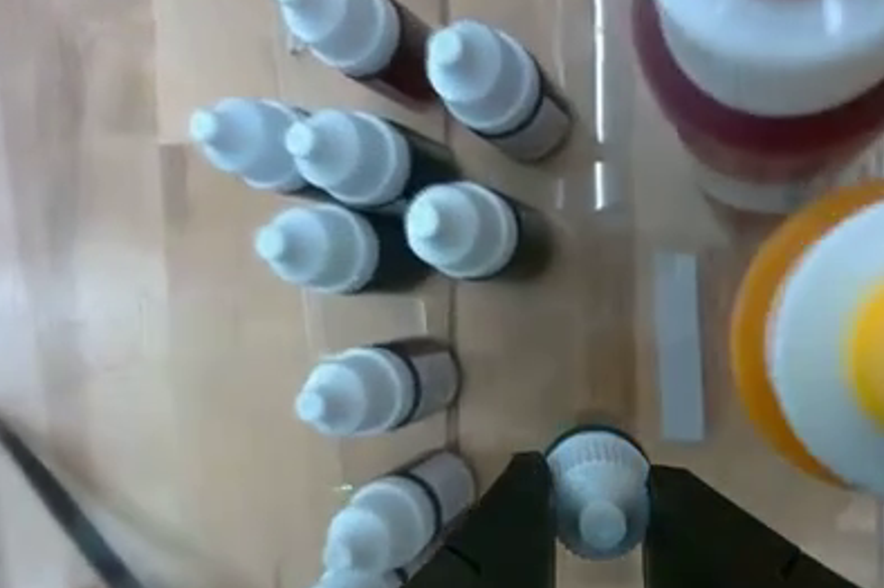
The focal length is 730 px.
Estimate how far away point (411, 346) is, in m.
0.17
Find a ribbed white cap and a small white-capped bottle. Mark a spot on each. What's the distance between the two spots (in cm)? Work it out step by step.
Ribbed white cap: pixel (461, 225), depth ≈ 13.4 cm
Small white-capped bottle: pixel (496, 90), depth ≈ 13.2 cm
Gap across the image ≈ 2.5 cm
Depth gap = 13.4 − 13.2 = 0.2 cm
Total distance = √(gap across the image² + depth gap²) = √(2.5² + 0.2²) = 2.5 cm
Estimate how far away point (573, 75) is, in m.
0.17
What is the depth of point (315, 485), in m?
0.20
